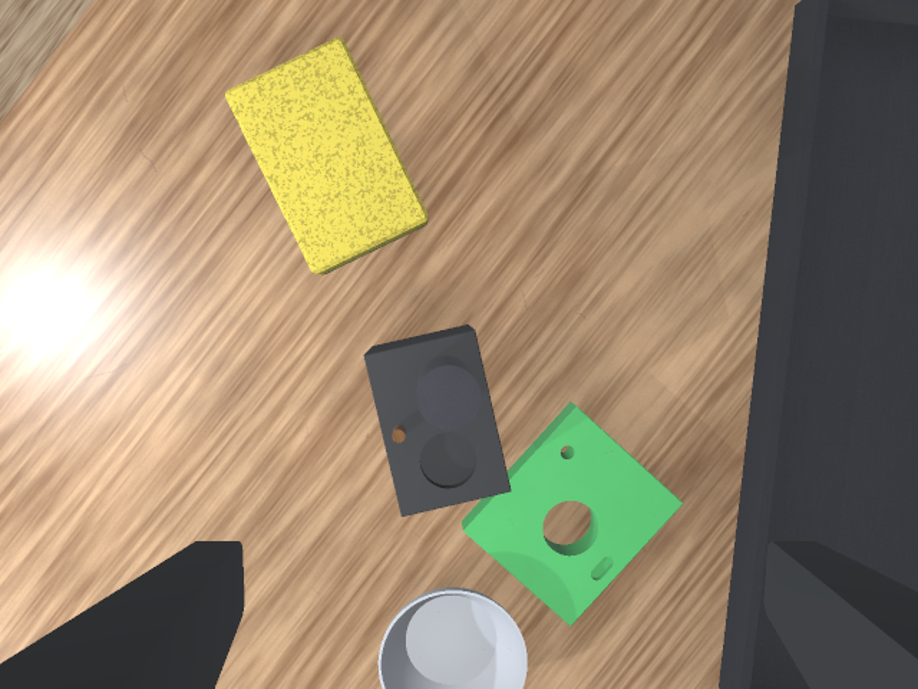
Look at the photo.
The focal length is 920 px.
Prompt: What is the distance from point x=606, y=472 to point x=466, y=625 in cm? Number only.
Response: 12

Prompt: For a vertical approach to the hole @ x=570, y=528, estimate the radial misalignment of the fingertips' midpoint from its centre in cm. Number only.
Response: 11

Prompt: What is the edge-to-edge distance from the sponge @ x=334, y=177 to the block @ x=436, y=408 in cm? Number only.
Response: 5

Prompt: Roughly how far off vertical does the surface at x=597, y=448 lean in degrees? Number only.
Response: 90

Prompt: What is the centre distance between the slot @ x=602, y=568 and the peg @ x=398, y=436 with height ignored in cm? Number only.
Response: 14

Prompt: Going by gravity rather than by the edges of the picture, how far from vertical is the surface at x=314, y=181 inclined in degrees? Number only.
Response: 90

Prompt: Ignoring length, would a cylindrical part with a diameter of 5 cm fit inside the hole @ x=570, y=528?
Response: No

